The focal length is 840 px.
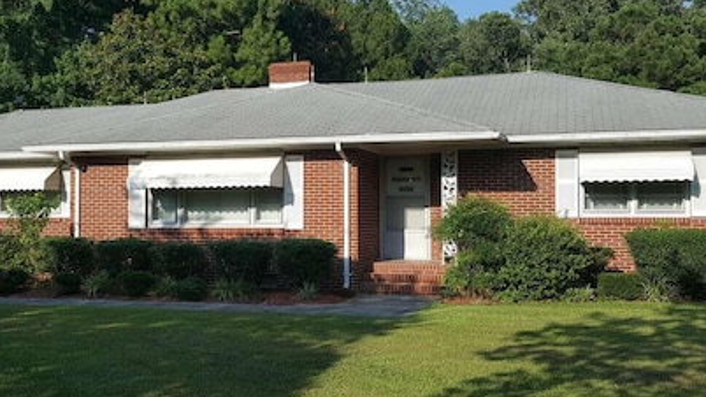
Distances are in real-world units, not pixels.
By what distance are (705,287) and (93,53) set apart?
25.6 metres

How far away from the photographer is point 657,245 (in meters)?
13.4

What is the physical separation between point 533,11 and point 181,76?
2630cm

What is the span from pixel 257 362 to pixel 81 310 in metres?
5.23

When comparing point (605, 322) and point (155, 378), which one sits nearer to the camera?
point (155, 378)

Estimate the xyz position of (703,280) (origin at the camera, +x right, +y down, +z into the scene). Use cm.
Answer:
(545, 127, 1352)

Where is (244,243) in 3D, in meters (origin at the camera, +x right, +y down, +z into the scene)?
(-1.89, 0.78, 14.51)

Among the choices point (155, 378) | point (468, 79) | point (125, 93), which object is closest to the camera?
point (155, 378)

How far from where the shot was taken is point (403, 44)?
49.5 meters

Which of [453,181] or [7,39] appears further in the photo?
[7,39]

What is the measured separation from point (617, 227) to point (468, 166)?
9.29ft

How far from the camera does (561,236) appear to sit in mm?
13629

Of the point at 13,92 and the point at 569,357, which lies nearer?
the point at 569,357

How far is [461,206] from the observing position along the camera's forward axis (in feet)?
46.3

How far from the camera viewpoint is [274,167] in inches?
598

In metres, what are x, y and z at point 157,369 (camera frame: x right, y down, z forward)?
(-1.81, 1.59, 7.66)

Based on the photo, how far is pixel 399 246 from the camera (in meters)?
16.7

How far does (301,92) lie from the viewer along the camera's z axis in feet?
62.8

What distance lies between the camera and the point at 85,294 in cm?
1477

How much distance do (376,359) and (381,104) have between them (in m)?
9.28

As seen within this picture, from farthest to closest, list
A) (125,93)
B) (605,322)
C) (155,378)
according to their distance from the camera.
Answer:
(125,93) > (605,322) > (155,378)

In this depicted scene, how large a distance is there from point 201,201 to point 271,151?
1.98 m

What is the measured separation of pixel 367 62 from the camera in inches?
1832
